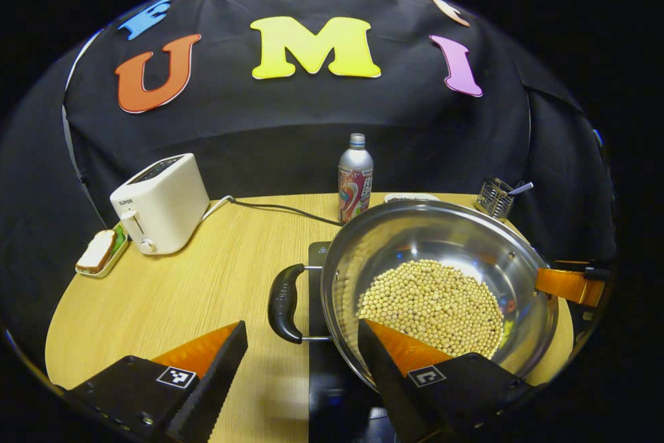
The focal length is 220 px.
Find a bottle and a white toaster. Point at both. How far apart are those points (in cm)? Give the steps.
Bottle: pixel (357, 163), depth: about 33.6 cm
White toaster: pixel (161, 199), depth: about 31.0 cm
Offset across the image: about 34.1 cm
Depth offset = 33.6 - 31.0 = 2.6 cm
Distance = sqrt(offset across the image^2 + depth offset^2) = sqrt(34.1^2 + 2.6^2) = 34.2 cm
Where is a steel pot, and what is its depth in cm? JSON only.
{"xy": [405, 230], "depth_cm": 25.0}
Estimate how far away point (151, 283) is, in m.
0.311
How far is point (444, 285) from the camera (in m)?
0.215
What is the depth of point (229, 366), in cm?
9.8
